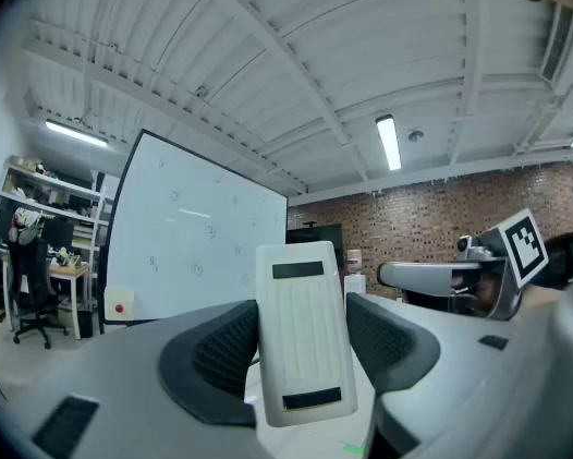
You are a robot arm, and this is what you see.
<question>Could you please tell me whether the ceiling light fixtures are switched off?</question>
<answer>No, the ceiling lights are glowing.</answer>
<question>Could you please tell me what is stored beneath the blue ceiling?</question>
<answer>The ceiling is actually white.</answer>
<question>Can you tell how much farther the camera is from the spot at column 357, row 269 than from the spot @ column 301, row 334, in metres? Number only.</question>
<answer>2.5</answer>
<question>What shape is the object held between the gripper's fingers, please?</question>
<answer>Rectangular with rounded corners</answer>
